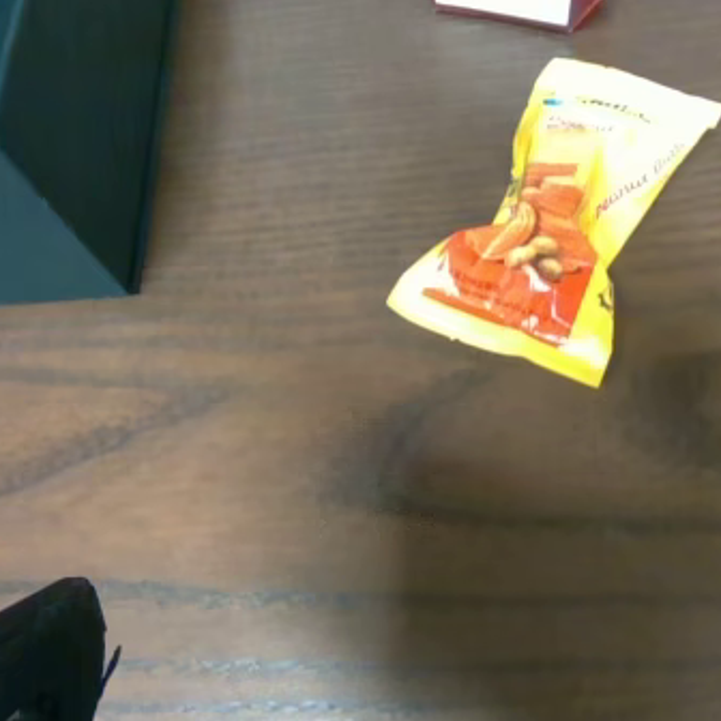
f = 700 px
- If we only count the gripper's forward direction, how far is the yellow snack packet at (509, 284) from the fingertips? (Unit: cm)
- 11.8 centimetres
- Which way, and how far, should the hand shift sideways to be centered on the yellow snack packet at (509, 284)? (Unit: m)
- right 0.022 metres
